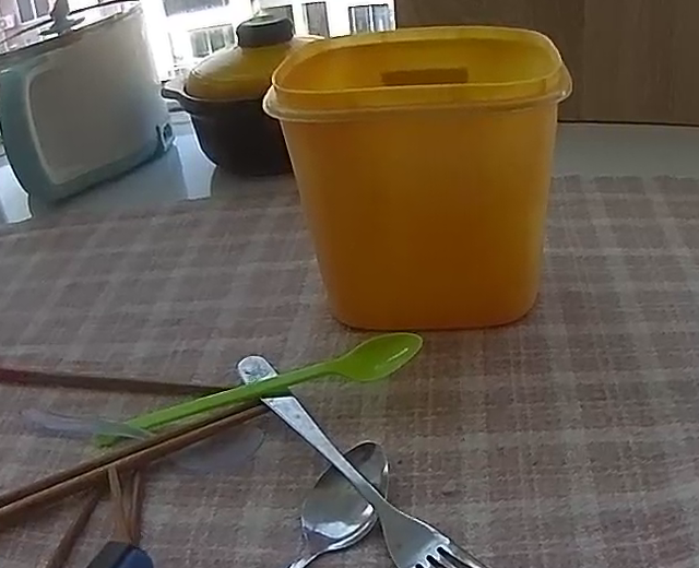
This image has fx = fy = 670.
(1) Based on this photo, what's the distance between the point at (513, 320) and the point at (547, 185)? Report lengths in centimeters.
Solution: Approx. 8.2 centimetres.
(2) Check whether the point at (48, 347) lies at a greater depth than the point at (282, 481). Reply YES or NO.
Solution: YES.
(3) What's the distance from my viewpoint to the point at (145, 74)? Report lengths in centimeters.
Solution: Approx. 61.1 centimetres.
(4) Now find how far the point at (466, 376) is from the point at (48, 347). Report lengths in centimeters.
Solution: Approx. 26.5 centimetres.
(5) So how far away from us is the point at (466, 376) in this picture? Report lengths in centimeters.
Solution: Approx. 33.6 centimetres.
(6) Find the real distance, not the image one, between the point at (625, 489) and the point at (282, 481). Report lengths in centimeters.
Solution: Approx. 15.3 centimetres.
